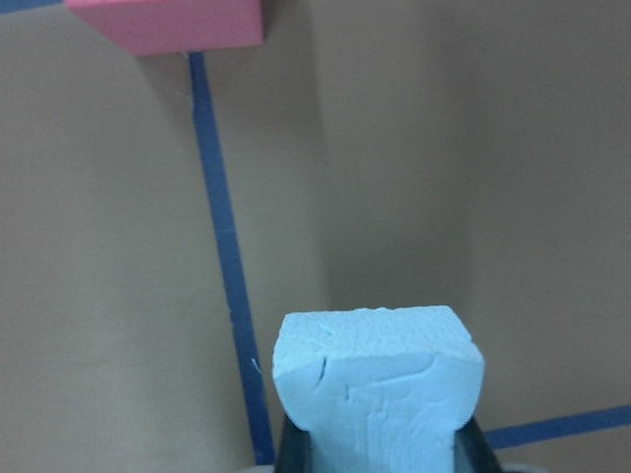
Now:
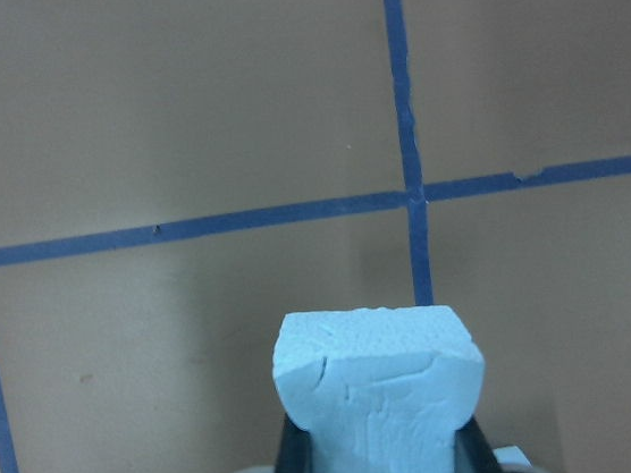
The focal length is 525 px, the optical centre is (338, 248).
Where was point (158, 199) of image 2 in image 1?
hidden
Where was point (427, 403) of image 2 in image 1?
moved
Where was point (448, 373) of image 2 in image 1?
moved
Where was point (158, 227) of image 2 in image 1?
hidden
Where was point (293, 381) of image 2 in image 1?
moved
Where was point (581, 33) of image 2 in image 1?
out of view
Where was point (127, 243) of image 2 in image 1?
out of view
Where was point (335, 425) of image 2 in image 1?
moved
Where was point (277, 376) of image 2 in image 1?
moved
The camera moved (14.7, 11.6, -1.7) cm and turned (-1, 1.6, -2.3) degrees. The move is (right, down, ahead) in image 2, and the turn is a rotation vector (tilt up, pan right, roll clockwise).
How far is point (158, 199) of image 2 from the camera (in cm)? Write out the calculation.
Same point in image 1: hidden, so can't triangulate
Estimated depth ≈ 27.8 cm
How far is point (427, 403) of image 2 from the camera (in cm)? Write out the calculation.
Same point in image 1: it moved, so can't triangulate
Estimated depth ≈ 13.8 cm
